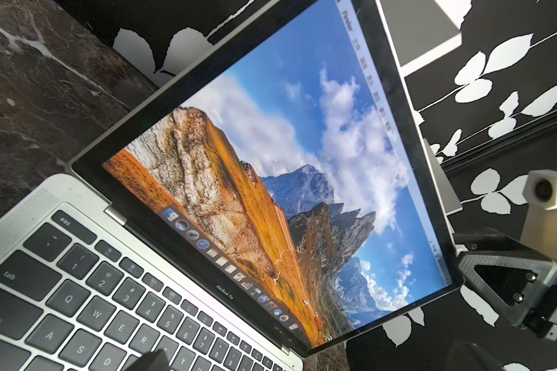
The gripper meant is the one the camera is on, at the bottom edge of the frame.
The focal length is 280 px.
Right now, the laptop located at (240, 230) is 14 centimetres from the gripper tips.
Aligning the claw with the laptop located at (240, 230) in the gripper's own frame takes 5 centimetres to the left and 3 centimetres down.
